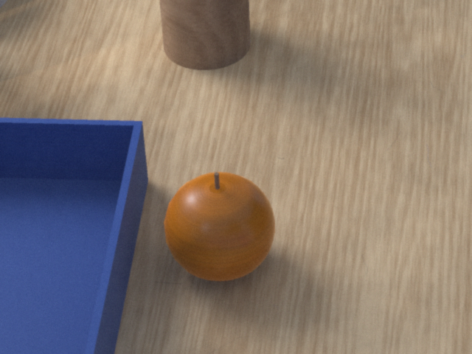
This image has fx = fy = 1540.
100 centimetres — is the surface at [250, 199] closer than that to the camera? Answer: Yes.
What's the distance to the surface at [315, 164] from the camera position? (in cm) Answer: Maybe 93 centimetres.
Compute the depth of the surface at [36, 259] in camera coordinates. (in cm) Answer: That's 87 centimetres.
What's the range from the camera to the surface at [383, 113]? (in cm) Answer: It's roughly 96 centimetres from the lens.
